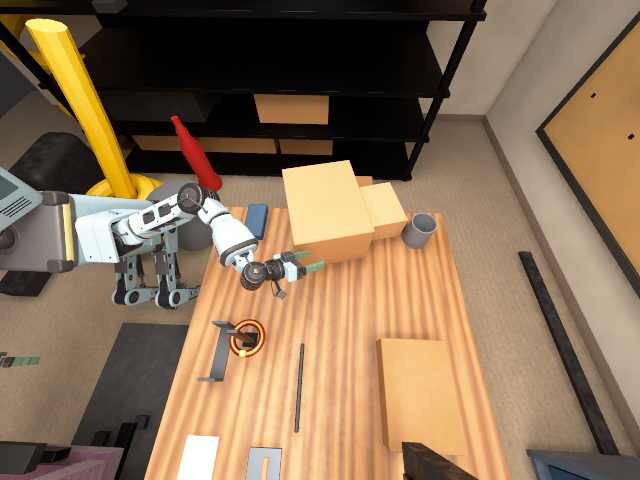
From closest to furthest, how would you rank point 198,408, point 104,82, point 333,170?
1. point 198,408
2. point 333,170
3. point 104,82

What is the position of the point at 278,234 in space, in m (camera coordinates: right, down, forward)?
(-0.194, -0.026, 1.131)

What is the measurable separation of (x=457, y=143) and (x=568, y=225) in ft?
4.247

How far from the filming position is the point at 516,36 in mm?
2089

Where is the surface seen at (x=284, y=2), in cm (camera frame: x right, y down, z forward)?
(-19.3, -129.3, 131.7)

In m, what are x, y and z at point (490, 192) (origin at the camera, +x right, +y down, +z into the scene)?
(1.582, -0.441, 2.244)

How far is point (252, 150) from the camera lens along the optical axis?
2.368 metres

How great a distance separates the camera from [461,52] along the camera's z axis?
4.582ft

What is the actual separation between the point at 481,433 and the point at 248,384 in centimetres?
76.8

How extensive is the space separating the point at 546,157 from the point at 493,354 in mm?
1598

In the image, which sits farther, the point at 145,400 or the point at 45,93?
the point at 45,93

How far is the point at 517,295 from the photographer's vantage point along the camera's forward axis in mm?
1760

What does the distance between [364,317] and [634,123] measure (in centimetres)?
185.4

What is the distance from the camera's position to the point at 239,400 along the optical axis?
31.84 inches

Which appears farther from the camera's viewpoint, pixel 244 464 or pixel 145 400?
pixel 145 400

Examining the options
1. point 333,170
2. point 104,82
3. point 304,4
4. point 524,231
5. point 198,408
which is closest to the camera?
point 198,408

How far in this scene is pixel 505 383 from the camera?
1486 mm

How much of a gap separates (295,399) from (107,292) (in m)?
1.769

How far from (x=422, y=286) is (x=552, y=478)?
1279 mm

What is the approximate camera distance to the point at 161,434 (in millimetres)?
764

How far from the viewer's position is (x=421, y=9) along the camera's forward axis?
1.267 metres

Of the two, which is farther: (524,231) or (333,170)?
(524,231)

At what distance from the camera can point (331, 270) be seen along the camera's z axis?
1041 mm
